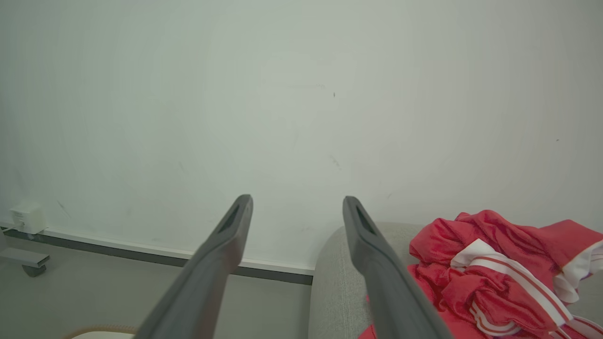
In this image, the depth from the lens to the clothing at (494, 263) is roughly 25.6 cm.
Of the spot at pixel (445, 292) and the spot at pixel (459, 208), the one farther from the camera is the spot at pixel (459, 208).
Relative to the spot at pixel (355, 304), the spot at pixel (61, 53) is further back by 24.7 cm.
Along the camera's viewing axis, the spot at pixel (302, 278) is 70.6 cm out.
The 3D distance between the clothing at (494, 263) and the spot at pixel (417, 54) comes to 42.8 cm.
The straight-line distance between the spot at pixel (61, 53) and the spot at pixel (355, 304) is 88.0 cm.
